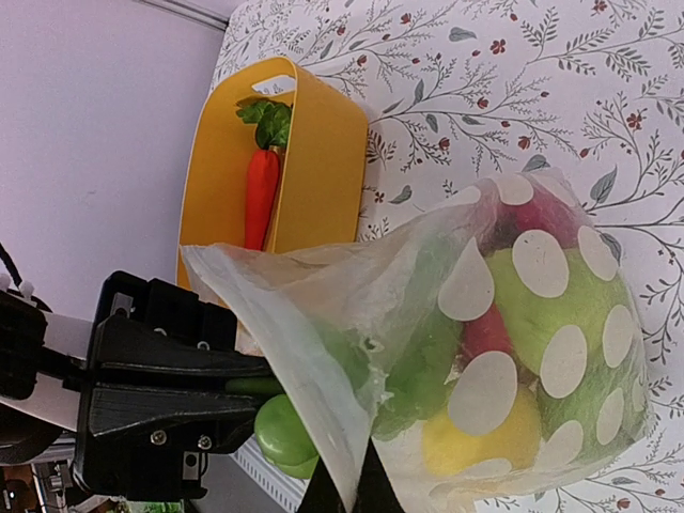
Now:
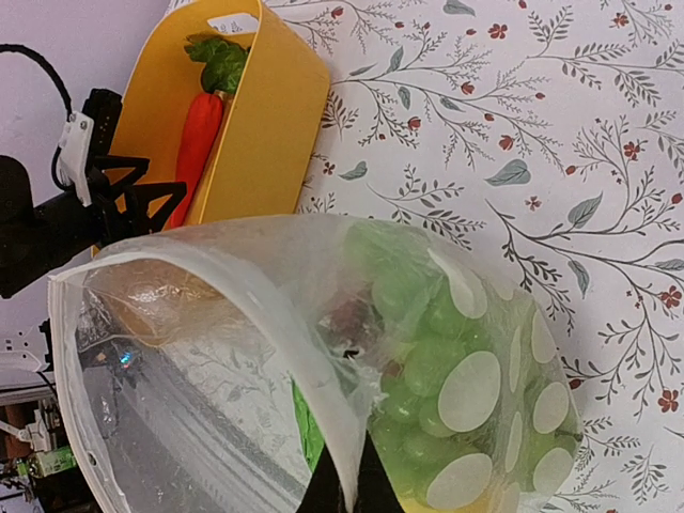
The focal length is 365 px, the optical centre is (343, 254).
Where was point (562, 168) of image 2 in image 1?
[576, 153]
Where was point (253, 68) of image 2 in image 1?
[298, 121]
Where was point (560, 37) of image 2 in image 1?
[551, 38]
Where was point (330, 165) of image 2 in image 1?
[380, 194]
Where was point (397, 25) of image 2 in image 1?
[413, 61]
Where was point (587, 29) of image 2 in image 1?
[572, 23]
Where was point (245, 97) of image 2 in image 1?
[295, 148]
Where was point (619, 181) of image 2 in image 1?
[629, 151]
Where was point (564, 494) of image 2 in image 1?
[638, 465]
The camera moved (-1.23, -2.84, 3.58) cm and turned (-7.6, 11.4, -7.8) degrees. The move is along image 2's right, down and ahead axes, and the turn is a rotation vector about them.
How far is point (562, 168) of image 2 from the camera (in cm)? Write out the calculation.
Same point in image 1: (576, 153)
Lens distortion: too large to triangulate
Estimated depth ≈ 22.2 cm
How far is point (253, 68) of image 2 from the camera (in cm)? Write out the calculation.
Same point in image 1: (298, 121)
Lens distortion: too large to triangulate
Estimated depth ≈ 22.5 cm
